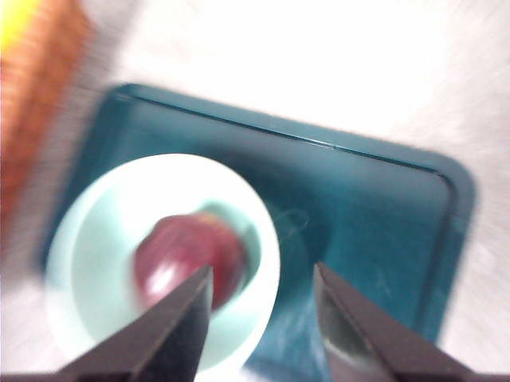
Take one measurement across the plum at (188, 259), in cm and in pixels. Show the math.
Physical span ≈ 6.0 cm
Edges: (134, 256), (245, 264)
Span in the image = √((245 − 134)² + (264 − 256)²) = 111 px
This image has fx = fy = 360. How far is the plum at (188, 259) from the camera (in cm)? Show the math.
Depth = focal length × physical span ÷ span in the image = 360 × 6.0 ÷ 111 = 19.5 cm
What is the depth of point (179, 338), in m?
0.09
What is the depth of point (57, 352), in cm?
25.0
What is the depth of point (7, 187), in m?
0.26
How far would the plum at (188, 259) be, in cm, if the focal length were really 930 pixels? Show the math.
Depth = focal length × physical span ÷ span in the image = 930 × 6.0 ÷ 111 = 50.3 cm
